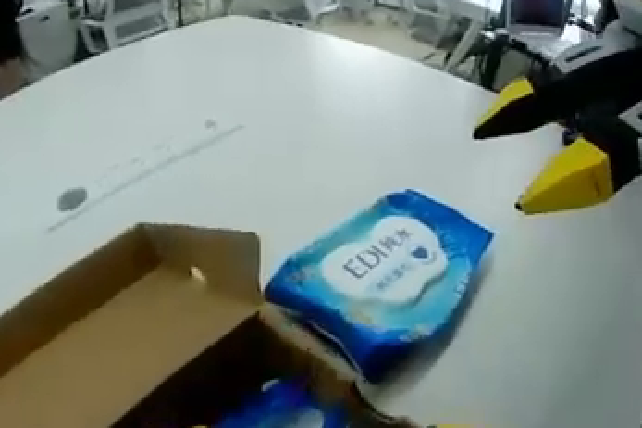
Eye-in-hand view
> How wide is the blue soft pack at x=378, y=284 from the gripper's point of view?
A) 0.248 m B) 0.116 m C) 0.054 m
B) 0.116 m
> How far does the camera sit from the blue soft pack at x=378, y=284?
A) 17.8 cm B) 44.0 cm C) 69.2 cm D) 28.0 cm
D) 28.0 cm
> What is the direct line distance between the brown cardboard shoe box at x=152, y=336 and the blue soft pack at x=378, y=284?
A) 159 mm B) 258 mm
A) 159 mm
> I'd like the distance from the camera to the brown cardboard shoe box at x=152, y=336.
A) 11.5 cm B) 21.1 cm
B) 21.1 cm
